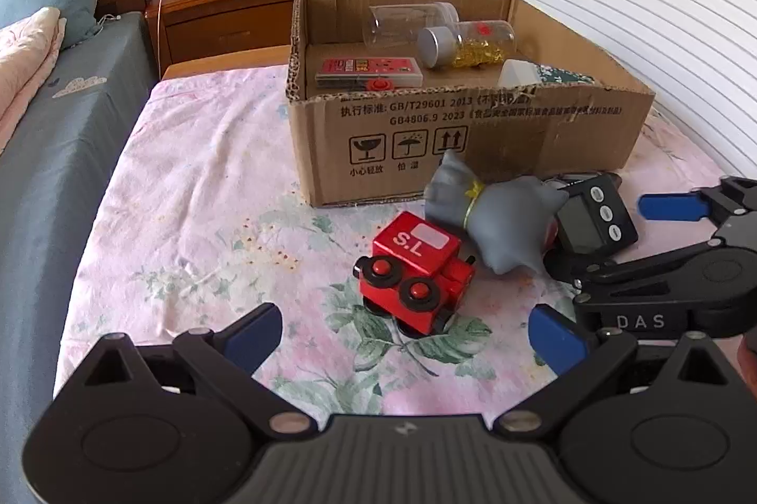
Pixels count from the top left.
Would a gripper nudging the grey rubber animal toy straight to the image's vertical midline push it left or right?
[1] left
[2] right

1

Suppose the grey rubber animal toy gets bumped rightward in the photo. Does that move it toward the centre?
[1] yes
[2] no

2

